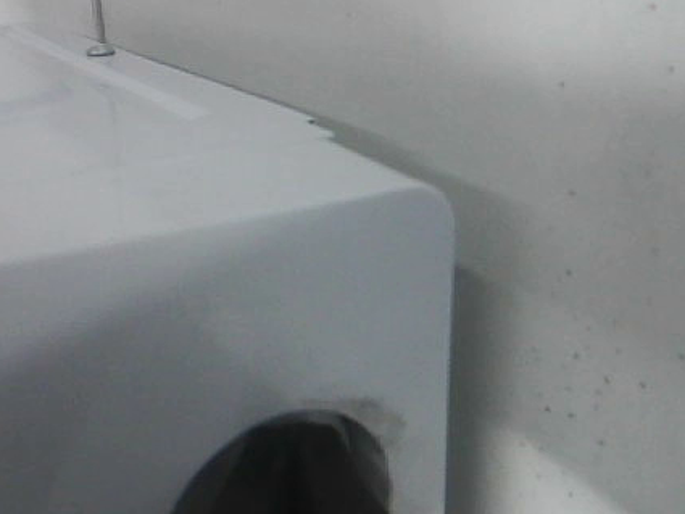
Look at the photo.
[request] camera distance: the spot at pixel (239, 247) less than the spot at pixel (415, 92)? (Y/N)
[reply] Y.
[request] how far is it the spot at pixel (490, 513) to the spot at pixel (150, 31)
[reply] 195 mm.
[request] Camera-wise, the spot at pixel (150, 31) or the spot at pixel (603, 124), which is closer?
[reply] The spot at pixel (603, 124).
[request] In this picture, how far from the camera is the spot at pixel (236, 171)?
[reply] 116 mm.
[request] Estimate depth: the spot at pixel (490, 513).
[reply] 148 mm.
